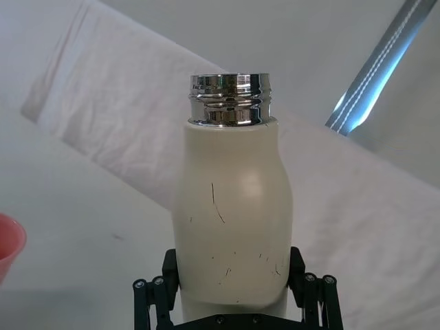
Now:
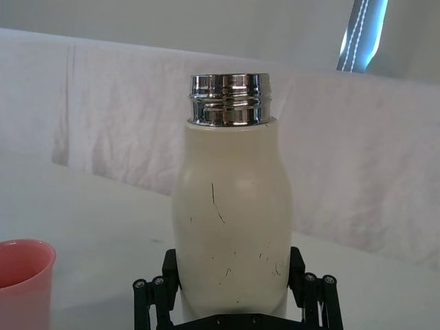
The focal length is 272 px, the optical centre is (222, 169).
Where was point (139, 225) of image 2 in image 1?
[102, 213]
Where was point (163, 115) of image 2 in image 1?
[157, 109]
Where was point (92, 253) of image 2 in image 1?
[48, 233]
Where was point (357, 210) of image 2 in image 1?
[306, 256]
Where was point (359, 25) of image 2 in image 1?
[358, 93]
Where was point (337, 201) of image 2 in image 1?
[293, 243]
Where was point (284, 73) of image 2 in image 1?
[285, 114]
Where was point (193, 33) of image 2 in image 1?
[209, 38]
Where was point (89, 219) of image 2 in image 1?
[51, 193]
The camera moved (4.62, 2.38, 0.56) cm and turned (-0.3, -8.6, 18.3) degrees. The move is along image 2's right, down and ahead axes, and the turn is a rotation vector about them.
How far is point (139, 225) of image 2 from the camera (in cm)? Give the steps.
In image 1: (102, 213)
Lens distortion: small
With the camera's turn undone = (102, 213) rotated by (0.3, 8.6, -18.3) degrees = (166, 237)
Parallax in x = 166 - 139 = 27 px
Pixels from centre = 166 - 222 = -56 px
Depth = (focal length · move right - pixels from centre · move ahead) / parallax = (272 · 4.62 - (-56) · 0.56) / 27 = (1256.64 - (-31.36)) / 27 = 1288 / 27 = 47.7 cm
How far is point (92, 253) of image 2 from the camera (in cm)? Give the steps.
In image 1: (48, 233)
Lens distortion: small
With the camera's turn undone = (48, 233) rotated by (0.3, 8.6, -18.3) degrees = (126, 268)
Parallax in x = 126 - 92 = 34 px
Pixels from centre = 126 - 222 = -96 px
Depth = (focal length · move right - pixels from centre · move ahead) / parallax = (272 · 4.62 - (-96) · 0.56) / 34 = (1256.64 - (-53.76)) / 34 = 1310.4 / 34 = 38.5 cm
